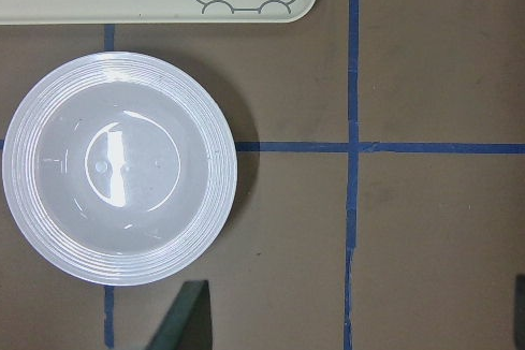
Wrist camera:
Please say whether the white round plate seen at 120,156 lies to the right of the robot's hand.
No.
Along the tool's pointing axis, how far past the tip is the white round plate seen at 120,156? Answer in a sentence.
To be level with the white round plate seen at 120,156, the gripper must still advance 339 mm.
